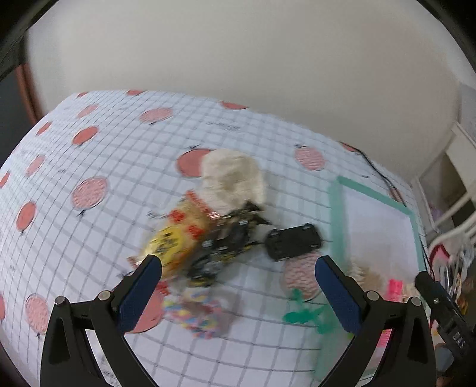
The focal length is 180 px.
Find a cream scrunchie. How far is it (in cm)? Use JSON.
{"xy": [233, 175], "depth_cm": 21.7}
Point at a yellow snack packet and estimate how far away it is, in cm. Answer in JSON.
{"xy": [178, 234], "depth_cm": 16.7}
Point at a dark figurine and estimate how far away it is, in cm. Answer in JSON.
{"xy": [226, 243], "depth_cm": 17.0}
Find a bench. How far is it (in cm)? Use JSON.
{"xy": [97, 148], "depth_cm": 25.9}
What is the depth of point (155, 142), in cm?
28.1
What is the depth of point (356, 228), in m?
0.240
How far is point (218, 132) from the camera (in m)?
0.314
